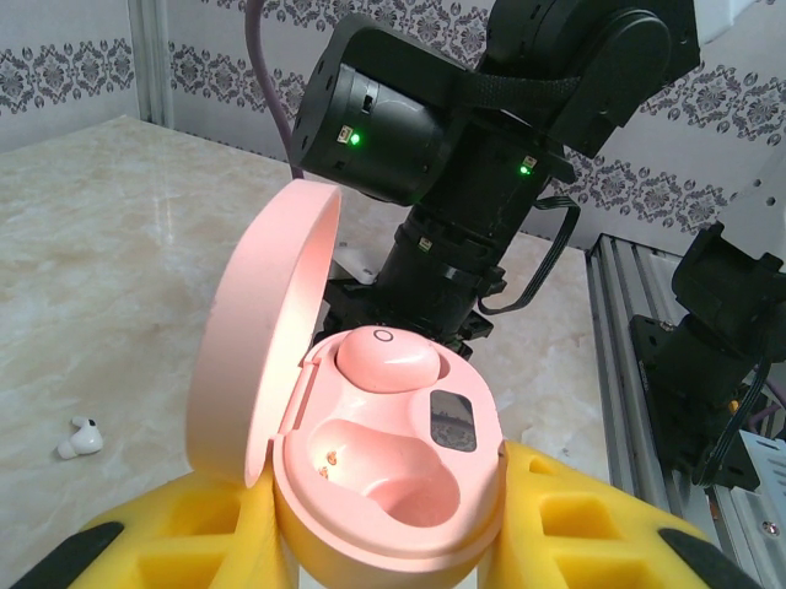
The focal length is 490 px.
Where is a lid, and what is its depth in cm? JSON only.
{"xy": [268, 295], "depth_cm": 6.5}
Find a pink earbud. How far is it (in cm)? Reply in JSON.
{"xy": [381, 358], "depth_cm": 9.5}
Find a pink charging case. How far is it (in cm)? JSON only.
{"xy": [375, 423], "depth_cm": 8.6}
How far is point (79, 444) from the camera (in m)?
0.278
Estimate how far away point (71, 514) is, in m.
0.256
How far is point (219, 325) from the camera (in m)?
0.063
